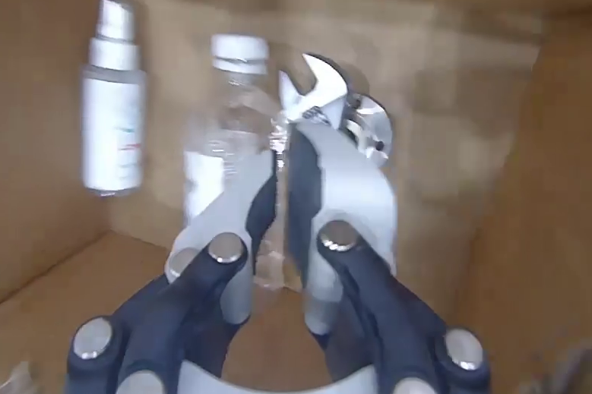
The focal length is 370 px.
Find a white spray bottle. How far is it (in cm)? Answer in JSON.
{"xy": [114, 124], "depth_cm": 25.5}
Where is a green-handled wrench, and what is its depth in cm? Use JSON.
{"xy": [315, 90], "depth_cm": 21.6}
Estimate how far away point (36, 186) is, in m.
0.243
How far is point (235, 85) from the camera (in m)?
0.226
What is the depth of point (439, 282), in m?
0.239
